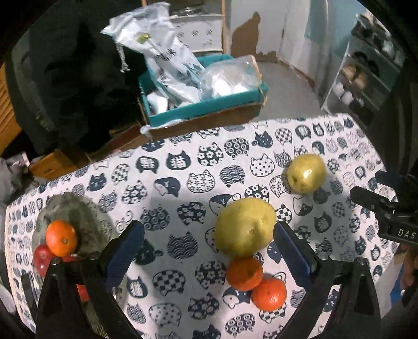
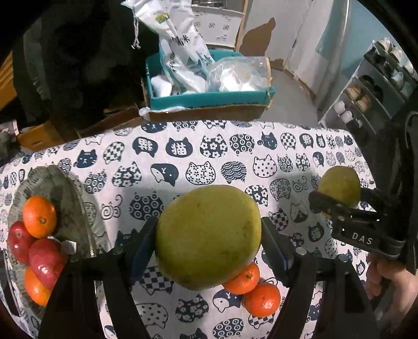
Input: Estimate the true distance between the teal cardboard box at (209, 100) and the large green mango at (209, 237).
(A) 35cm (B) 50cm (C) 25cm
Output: A
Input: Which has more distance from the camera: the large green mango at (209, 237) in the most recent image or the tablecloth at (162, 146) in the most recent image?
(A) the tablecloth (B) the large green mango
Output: A
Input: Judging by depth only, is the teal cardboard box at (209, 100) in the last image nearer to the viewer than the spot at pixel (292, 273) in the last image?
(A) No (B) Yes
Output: A
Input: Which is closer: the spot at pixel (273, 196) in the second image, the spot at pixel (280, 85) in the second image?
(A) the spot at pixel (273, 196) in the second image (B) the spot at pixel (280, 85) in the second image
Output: A
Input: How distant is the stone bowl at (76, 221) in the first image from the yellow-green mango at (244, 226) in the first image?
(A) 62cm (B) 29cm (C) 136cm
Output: B
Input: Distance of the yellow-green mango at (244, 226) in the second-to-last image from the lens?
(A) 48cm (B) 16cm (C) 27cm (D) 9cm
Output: B
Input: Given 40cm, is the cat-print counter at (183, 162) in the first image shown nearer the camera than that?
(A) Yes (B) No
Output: A
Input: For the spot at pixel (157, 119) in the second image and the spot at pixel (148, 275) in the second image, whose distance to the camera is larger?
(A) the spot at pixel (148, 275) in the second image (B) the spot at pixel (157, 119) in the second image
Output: B
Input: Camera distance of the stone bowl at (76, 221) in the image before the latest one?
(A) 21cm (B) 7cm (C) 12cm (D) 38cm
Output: A
